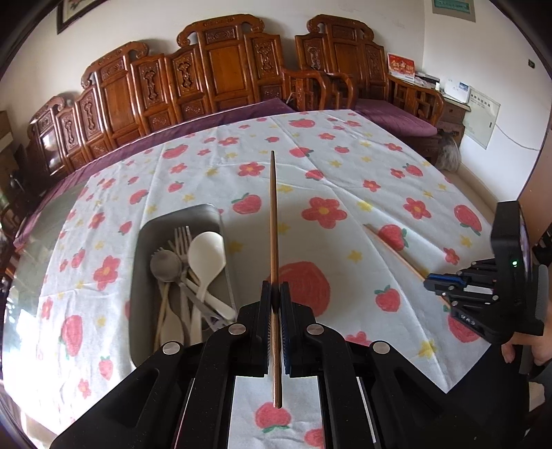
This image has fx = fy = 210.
For the white tablecloth located at (345, 165) and the grey metal tray located at (143, 241), whose distance to the camera is larger? The white tablecloth
The metal spoon located at (164, 266) — depth? About 9.8 inches
What's the distance to point (424, 316) from the camera position? About 8.0 inches
Give me the range from the camera to the white spoon located at (206, 251). About 10.3 inches
Does point (212, 211) or point (378, 80) sit farther from the camera? Point (378, 80)
